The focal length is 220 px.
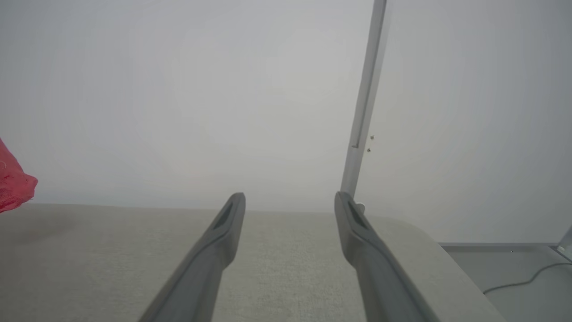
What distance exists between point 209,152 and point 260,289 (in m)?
0.359

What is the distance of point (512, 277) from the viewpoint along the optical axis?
694 millimetres

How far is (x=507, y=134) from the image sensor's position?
1.976 feet

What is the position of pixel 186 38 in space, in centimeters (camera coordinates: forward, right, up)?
(44.7, -20.3, 25.1)

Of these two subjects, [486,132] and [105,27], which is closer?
[105,27]

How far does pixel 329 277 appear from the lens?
305 mm

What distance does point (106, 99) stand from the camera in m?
0.475

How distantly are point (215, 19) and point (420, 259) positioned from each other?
0.589m

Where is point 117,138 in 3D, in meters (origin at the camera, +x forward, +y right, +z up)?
(0.511, -0.395, 0.051)

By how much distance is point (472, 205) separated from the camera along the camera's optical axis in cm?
69.9

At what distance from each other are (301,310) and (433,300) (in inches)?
7.31

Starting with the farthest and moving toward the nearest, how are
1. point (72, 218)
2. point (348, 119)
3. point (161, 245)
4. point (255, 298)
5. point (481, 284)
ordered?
point (481, 284)
point (348, 119)
point (72, 218)
point (161, 245)
point (255, 298)

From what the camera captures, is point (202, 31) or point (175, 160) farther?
point (175, 160)

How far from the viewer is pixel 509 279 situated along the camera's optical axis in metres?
0.691

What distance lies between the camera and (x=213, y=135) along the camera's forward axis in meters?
0.529

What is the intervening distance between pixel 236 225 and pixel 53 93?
64.0 centimetres

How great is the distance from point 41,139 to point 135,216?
356 millimetres

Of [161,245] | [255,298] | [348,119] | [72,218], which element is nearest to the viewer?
[255,298]

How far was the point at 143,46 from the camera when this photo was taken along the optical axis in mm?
444

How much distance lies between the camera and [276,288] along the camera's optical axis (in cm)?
28.1

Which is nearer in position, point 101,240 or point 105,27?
point 101,240

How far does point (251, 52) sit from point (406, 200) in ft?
2.010

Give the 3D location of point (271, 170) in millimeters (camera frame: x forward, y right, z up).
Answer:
(578, -36, -28)
